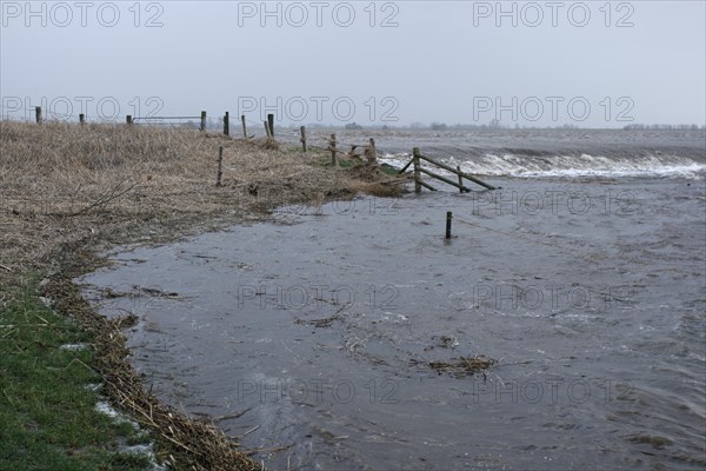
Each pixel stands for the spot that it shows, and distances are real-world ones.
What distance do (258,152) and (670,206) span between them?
16.9m

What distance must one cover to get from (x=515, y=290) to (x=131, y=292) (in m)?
6.62

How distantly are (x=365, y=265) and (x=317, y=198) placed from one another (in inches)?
327

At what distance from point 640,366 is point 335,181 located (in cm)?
1734

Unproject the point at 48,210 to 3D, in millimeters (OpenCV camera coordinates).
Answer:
(-6840, -569, 15391)

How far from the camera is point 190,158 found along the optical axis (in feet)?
84.4

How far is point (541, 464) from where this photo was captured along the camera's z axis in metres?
6.21

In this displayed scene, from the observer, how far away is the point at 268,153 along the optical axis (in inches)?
1195

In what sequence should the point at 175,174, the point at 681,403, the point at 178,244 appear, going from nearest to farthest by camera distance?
the point at 681,403 < the point at 178,244 < the point at 175,174

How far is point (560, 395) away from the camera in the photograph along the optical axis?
7824mm

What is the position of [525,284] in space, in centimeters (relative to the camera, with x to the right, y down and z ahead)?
(323, 91, 1280)

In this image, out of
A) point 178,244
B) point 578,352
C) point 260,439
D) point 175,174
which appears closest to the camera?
point 260,439

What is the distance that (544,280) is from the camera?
42.9ft

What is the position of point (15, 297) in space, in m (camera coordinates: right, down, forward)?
(-4.55, 0.83, 9.24)

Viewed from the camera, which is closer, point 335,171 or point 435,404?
point 435,404

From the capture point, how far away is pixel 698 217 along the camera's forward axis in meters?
21.5

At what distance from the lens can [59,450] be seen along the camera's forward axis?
5.30m

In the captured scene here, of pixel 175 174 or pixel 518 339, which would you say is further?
pixel 175 174

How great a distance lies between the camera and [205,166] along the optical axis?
81.8 ft

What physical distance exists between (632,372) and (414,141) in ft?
176

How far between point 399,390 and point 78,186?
14.1m

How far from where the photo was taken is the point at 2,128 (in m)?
25.2

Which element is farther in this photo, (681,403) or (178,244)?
(178,244)
